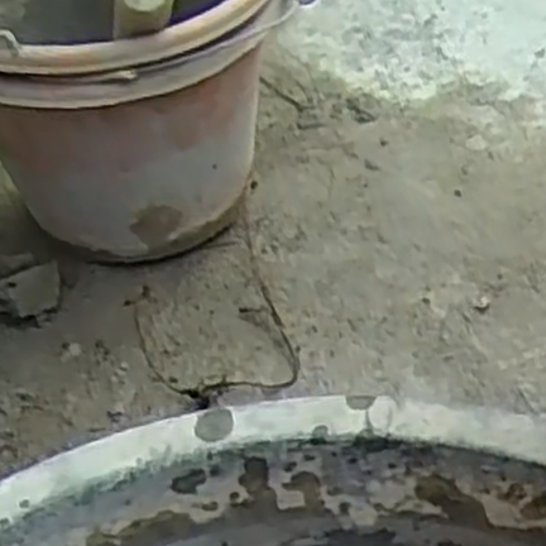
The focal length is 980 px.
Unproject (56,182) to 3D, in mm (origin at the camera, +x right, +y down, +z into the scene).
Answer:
(-166, -69, 765)

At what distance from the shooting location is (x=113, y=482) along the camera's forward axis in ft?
1.354

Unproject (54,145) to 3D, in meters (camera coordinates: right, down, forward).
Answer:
(-0.159, -0.093, 0.730)

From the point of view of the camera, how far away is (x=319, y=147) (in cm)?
92.6

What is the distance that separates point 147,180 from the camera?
0.762 m

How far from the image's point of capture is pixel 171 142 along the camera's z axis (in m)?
0.735

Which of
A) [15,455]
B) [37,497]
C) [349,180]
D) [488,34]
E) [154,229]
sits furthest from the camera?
[488,34]

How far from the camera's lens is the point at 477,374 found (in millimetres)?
726

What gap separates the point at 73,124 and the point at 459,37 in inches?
19.70

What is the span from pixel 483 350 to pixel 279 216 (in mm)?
229

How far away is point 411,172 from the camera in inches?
35.47

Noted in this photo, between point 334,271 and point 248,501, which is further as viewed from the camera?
point 334,271

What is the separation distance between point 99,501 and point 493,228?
0.516m

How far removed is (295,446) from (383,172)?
51.8 centimetres

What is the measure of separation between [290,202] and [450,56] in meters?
0.271

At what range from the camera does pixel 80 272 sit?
0.830 m

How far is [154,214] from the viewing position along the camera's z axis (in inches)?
31.53

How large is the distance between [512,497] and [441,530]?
4.2 centimetres

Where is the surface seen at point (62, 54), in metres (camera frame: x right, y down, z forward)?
(-0.137, -0.142, 0.655)

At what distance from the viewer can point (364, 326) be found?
77.1 centimetres

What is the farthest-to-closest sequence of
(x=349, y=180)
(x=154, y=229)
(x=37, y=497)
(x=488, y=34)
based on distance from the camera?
(x=488, y=34), (x=349, y=180), (x=154, y=229), (x=37, y=497)

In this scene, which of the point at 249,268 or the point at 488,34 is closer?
the point at 249,268

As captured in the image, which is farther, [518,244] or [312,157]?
[312,157]
